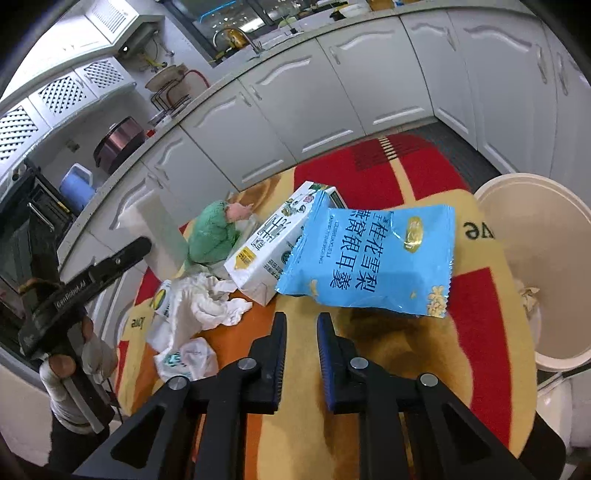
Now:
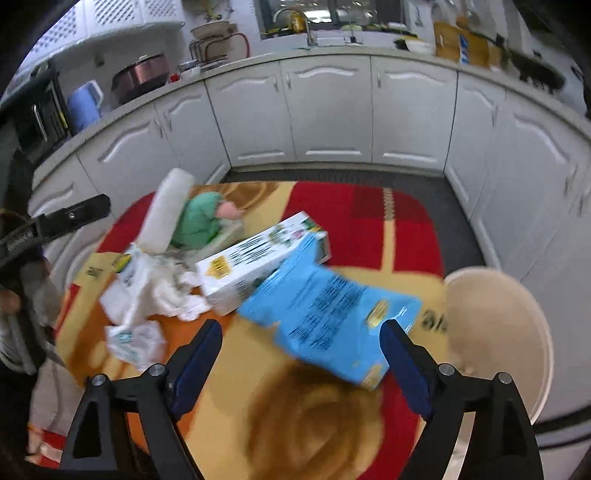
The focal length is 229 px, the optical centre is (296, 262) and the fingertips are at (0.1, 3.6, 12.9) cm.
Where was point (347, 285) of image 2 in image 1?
[370, 215]
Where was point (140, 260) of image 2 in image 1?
[173, 287]
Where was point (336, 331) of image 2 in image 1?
[378, 265]
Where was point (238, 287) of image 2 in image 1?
[268, 267]
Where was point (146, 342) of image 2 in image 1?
[195, 358]
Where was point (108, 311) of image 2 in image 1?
[154, 345]
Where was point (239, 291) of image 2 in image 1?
[271, 272]
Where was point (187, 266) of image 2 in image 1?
[219, 277]
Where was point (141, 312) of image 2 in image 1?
[184, 331]
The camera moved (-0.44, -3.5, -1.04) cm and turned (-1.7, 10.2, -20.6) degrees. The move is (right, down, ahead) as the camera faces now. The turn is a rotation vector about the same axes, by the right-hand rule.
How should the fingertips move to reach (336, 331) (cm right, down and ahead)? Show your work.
In image 1: (378, 265)
Lens distortion: small
Without the rotation = (378, 265) rotated by (1.7, -10.2, 20.6) degrees = (330, 279)
Parallax in y = 279 - 331 = -52 px
Pixels from centre = 279 - 262 = 17 px
Depth = (focal length · move down - pixels from centre · move ahead) / parallax = (229 · (-3.5) - 17 · (-1.04)) / (-52) = (-801.5 - (-17.68)) / (-52) = -783.82 / (-52) = 15.1 cm
Right of the camera ≈ 2.7 cm
Down from the camera ≈ 4.7 cm
From the fingertips = (right, down, depth) - fingertips = (2.7, 4.7, 15.1) - (0.1, 3.6, 12.9) = (2.6, 1.1, 2.2) cm
Between the fingers? no
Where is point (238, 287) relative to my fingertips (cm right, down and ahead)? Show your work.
In image 1: (268, 267)
Lens distortion: small
Without the rotation = (268, 267) rotated by (1.7, -10.2, 20.6) degrees = (227, 242)
Parallax in y = 242 - 287 = -45 px
Pixels from centre = 242 - 262 = -20 px
Depth = (focal length · move down - pixels from centre · move ahead) / parallax = (229 · (-3.5) - (-20) · (-1.04)) / (-45) = (-801.5 - 20.8) / (-45) = -822.3 / (-45) = 18.3 cm
Right of the camera ≈ -4.8 cm
Down from the camera ≈ 2.0 cm
From the fingertips = (right, down, depth) - fingertips = (-4.8, 2.0, 18.3) - (0.1, 3.6, 12.9) = (-4.9, -1.6, 5.4) cm
Between the fingers? no
